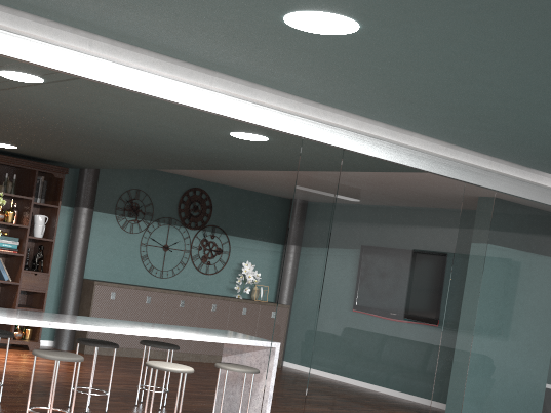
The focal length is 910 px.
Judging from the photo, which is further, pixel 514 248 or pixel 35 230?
pixel 35 230

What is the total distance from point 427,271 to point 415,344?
1.36 ft

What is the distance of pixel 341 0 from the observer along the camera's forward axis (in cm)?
278

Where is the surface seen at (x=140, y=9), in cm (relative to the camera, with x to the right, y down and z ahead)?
(-47, -68, 316)

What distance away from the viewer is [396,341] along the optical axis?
5.02 meters

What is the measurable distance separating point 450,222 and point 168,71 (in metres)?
2.11

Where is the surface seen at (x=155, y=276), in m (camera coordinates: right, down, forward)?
(-1.45, 0.84, 10.93)

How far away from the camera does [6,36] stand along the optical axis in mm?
3451

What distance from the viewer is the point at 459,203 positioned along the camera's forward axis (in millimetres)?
5307

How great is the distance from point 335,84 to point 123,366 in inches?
241

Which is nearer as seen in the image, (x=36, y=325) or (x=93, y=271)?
(x=36, y=325)

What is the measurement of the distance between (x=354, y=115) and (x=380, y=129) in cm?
20

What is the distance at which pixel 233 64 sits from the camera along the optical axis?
3806 mm

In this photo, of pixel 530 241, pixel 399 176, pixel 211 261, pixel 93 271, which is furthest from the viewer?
pixel 211 261

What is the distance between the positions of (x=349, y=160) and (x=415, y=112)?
1.72ft

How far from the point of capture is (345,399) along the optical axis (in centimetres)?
478

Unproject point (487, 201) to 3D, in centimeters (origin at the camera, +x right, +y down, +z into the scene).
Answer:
(123, -2, 547)

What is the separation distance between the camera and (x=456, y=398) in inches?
212

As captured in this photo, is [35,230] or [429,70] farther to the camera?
[35,230]

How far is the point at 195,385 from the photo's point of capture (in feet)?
28.8

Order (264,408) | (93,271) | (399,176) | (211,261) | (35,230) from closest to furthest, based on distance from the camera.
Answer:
(264,408), (399,176), (35,230), (93,271), (211,261)

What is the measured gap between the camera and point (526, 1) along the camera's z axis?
2590 millimetres

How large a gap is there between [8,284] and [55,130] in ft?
10.3
